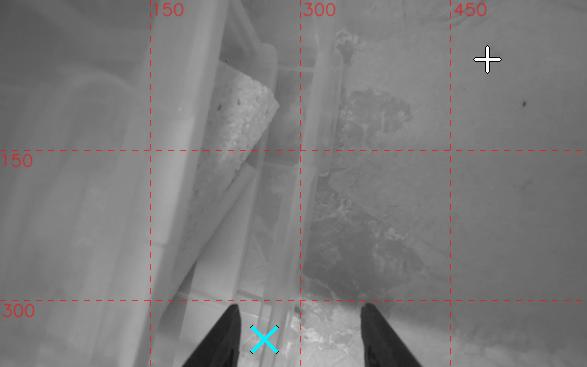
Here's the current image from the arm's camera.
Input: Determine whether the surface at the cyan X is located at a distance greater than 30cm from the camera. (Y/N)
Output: N
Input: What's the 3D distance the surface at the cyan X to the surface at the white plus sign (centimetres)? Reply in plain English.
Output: The surface at the white plus sign lies at a distance from the surface at the cyan X of about 20.4cm.
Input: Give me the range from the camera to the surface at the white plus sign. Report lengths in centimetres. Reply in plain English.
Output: The distance between the lens and the surface at the white plus sign is 13.5cm.
